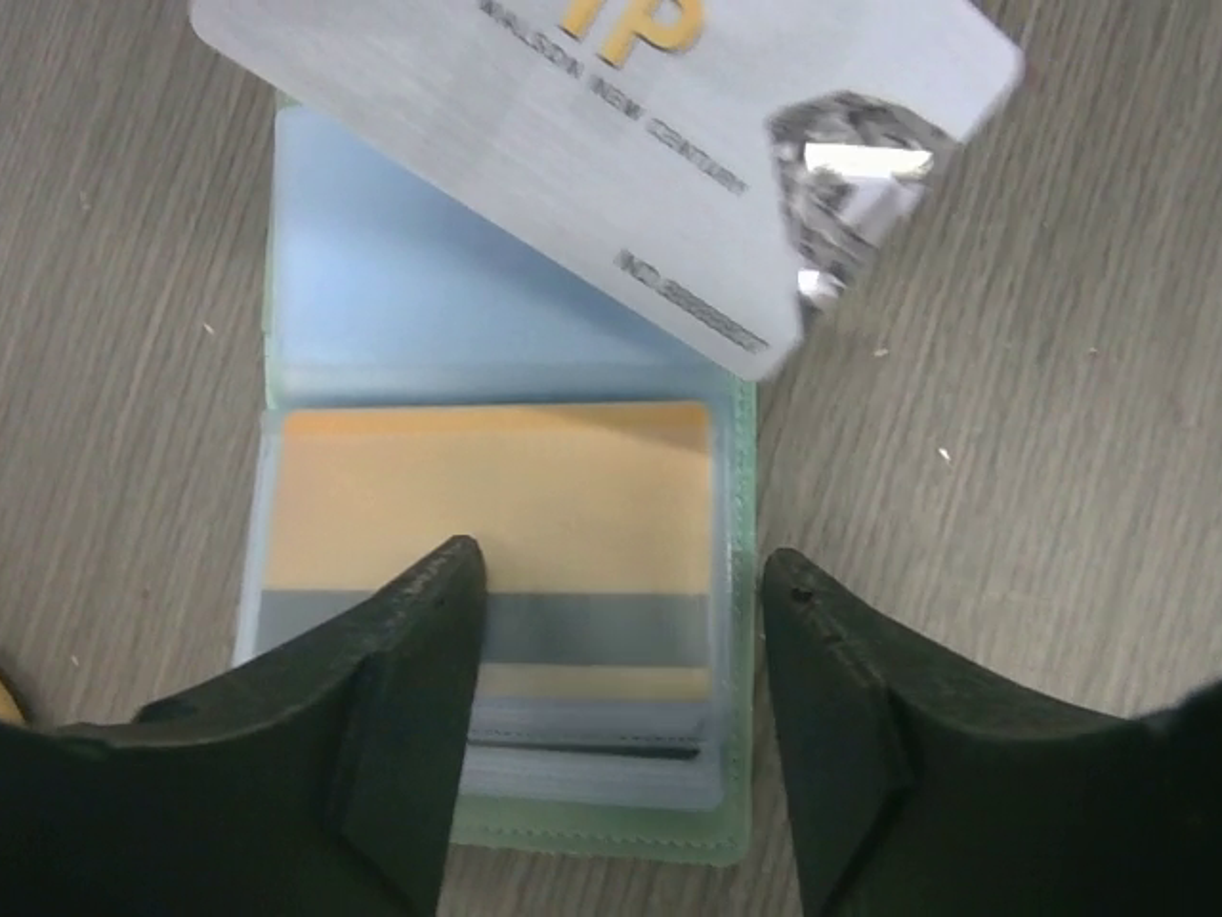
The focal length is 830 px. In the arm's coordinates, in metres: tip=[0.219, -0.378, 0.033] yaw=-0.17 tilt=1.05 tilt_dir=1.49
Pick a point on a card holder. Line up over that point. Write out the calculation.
Card holder: at (482, 396)
Spot straight below the gripper: (621, 562)
Offset right in the picture ≈ -0.028 m
Offset up in the picture ≈ 0.032 m
Picture right, in the arm's axes = (cos(yaw), sin(yaw)) = (cos(-0.17), sin(-0.17)) = (0.986, -0.169)
Picture up, in the arm's axes = (-sin(yaw), cos(yaw)) = (0.169, 0.986)
Move = offset right * picture right + offset up * picture up = -0.028 * (0.986, -0.169) + 0.032 * (0.169, 0.986) = (-0.022, 0.036) m
Target = tip + move = (0.219, -0.378) + (-0.022, 0.036) = (0.197, -0.342) m
Length of the move = sqrt((-0.022)^2 + 0.036^2) = 0.042 m
Already lined up (within 0.02 m)? 0.042 >= 0.02, so no
